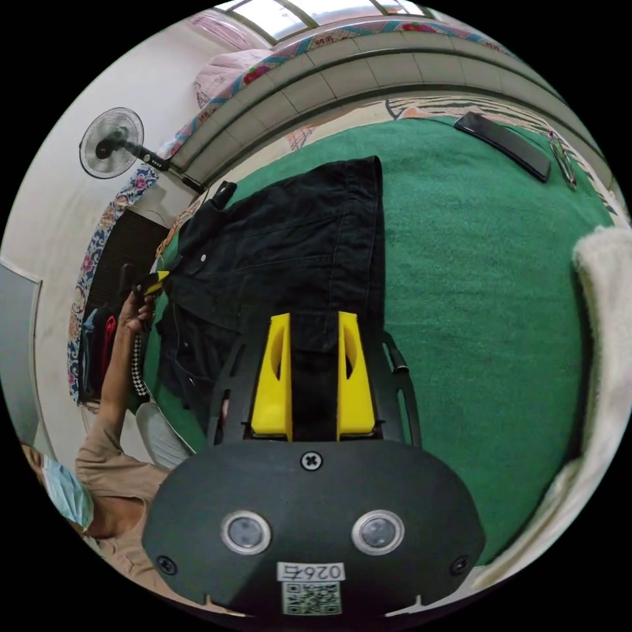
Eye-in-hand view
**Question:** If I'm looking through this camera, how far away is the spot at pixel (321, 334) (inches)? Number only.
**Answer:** 8.0

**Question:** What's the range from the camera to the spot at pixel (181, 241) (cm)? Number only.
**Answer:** 43.6

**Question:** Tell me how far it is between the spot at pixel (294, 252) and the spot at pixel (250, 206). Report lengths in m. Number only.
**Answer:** 0.207

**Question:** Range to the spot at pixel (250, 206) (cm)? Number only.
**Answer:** 34.3

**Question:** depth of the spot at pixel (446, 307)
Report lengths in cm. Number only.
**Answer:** 15.8

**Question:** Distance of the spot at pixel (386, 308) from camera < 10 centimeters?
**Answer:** No.

